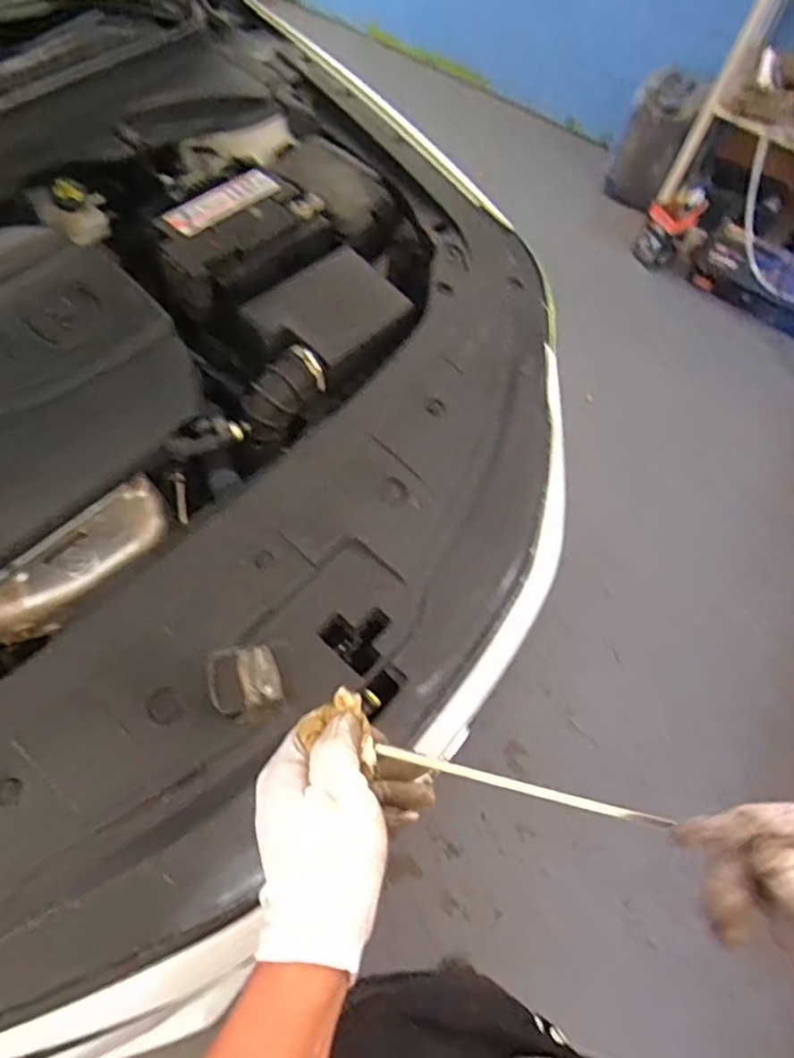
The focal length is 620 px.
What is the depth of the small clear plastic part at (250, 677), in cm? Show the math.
Opposite edges: (206, 682), (282, 682)
Actual size ≈ 7.8 cm
Apparent size = 282 - 206 = 76 px
Distance from the camera = focal length * actual size / apparent size = 620 * 7.8 / 76 = 63.6 cm
